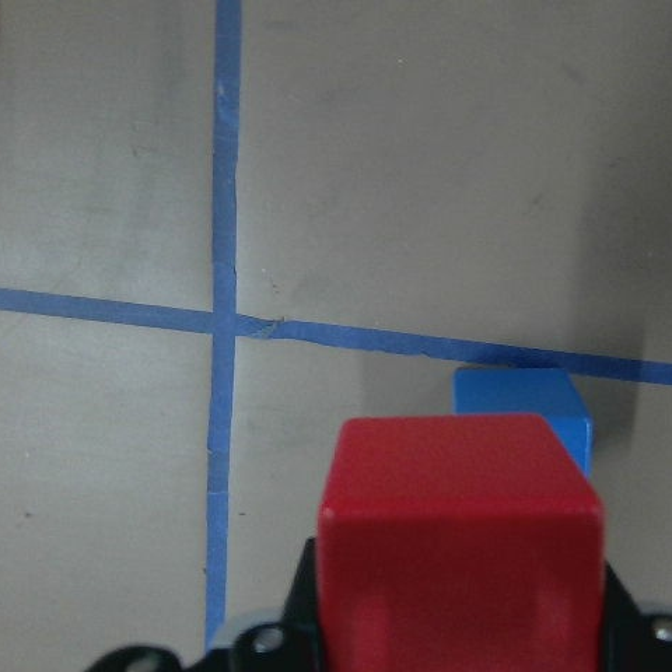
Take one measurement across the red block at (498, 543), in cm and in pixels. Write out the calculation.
True size ≈ 5.1 cm
Edges: (318, 543), (602, 543)
Apparent size = 602 - 318 = 284 px
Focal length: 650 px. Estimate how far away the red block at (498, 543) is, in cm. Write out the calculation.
Distance from the camera = focal length × true size / apparent size = 650 × 5.1 / 284 = 11.7 cm
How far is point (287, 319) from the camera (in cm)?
27.8
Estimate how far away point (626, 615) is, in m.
0.117
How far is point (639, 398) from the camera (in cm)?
28.3
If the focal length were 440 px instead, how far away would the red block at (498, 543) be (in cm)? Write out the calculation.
Distance from the camera = focal length × true size / apparent size = 440 × 5.1 / 284 = 7.9 cm
